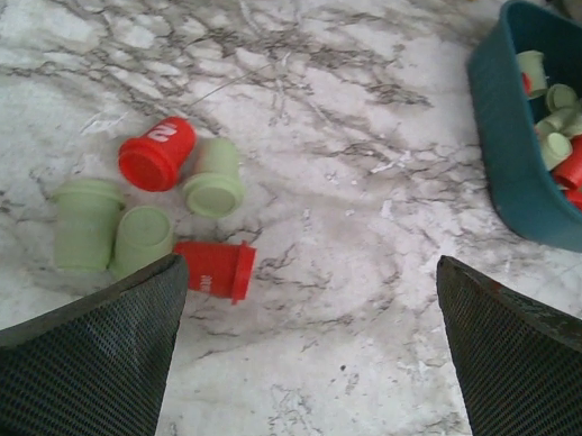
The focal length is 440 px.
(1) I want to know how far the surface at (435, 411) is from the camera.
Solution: 27.4 cm.
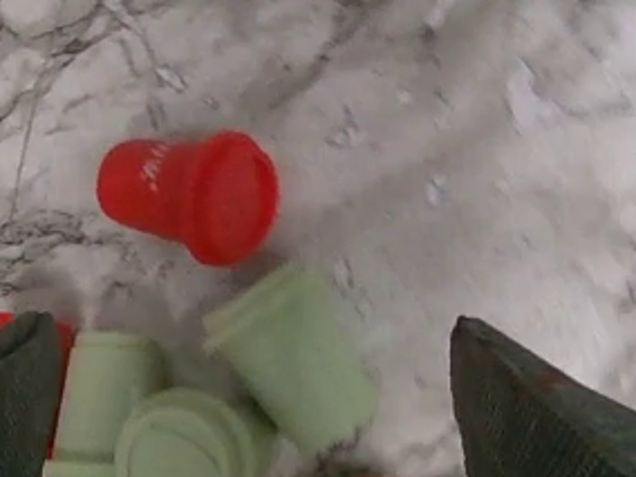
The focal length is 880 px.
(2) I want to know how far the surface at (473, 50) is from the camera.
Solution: 23.6 cm.
